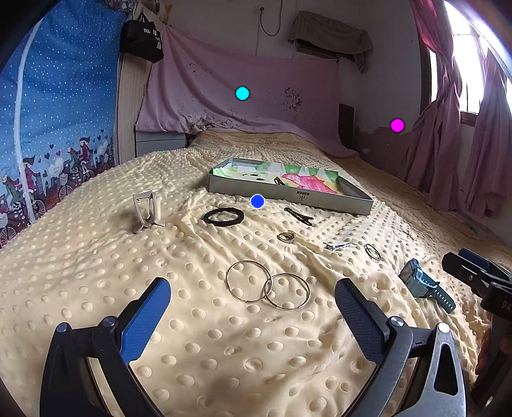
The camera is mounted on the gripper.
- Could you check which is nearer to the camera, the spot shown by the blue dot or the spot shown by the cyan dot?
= spot shown by the blue dot
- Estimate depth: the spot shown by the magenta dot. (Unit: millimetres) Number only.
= 1037
